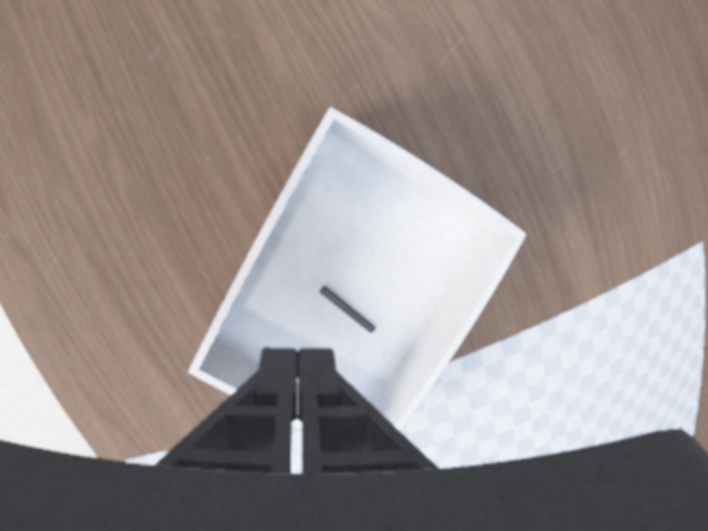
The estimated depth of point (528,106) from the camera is 18.4 centimeters.
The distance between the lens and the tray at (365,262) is 18.5 centimeters.
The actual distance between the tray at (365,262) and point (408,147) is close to 5.5 centimeters.
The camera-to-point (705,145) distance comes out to 20.2 centimeters.
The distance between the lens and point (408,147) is 18.1 centimeters.
